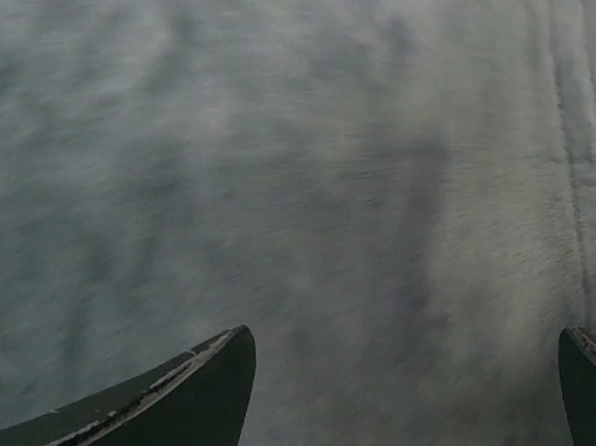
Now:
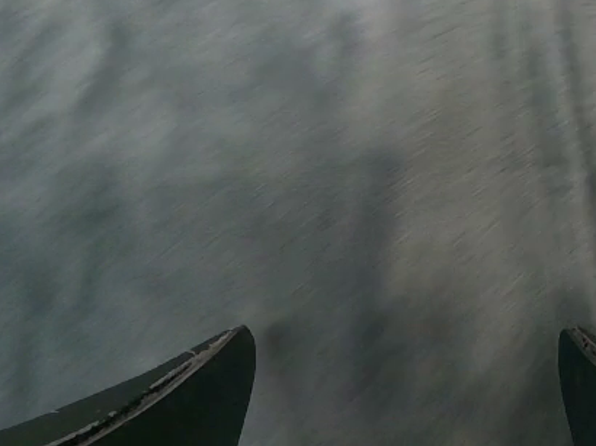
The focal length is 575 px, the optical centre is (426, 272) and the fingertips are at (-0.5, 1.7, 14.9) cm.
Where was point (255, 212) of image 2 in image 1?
[313, 192]
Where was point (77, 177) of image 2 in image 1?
[143, 152]
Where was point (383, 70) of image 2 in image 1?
[432, 70]
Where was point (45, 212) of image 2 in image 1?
[110, 183]
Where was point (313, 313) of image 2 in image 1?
[360, 286]
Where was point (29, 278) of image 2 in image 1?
[89, 245]
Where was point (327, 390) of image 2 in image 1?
[369, 360]
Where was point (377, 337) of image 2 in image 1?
[422, 309]
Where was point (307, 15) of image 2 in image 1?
[362, 17]
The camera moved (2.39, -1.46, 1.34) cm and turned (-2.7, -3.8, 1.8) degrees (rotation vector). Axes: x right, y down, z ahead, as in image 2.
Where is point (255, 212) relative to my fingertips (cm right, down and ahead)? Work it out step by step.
In image 1: (313, 192)
Lens distortion: small
With the camera's turn undone = (313, 192) rotated by (2.7, 3.8, -1.8) degrees = (349, 168)
Shift in x = 349 - 255 = 94 px
Pixels from centre = 349 - 426 = -77 px
Depth = (focal length × move right - pixels from centre × move ahead) / shift = (575 × 2.39 - (-77) × 1.34) / 94 = (1374.25 - (-103.18)) / 94 = 1477.43 / 94 = 15.7 cm
Right of the camera = (x - centre x) × depth / focal length = (255 - 426) × 15.7 / 575 = -4.7 cm
Down from the camera = (y - centre y) × depth / focal length = (212 - 272) × 15.7 / 575 = -1.6 cm
Offset = (right, down, depth) - fingertips = (-4.7, -1.6, 15.7) - (-0.5, 1.7, 14.9) = (-4.2, -3.3, 0.8) cm
Would the fingertips close on that exact spot? no
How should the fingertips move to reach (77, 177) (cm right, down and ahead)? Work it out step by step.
In image 1: (143, 152)
Lens distortion: small
With the camera's turn undone = (143, 152) rotated by (2.7, 3.8, -1.8) degrees = (182, 136)
Shift in x = 182 - 77 = 105 px
Pixels from centre = 182 - 426 = -244 px
Depth = (focal length × move right - pixels from centre × move ahead) / shift = (575 × 2.39 - (-244) × 1.34) / 105 = (1374.25 - (-326.96)) / 105 = 1701.21 / 105 = 16.2 cm
Right of the camera = (x - centre x) × depth / focal length = (77 - 426) × 16.2 / 575 = -9.8 cm
Down from the camera = (y - centre y) × depth / focal length = (177 - 272) × 16.2 / 575 = -2.7 cm
Offset = (right, down, depth) - fingertips = (-9.8, -2.7, 16.2) - (-0.5, 1.7, 14.9) = (-9.3, -4.4, 1.3) cm
Would the fingertips close on that exact spot? no
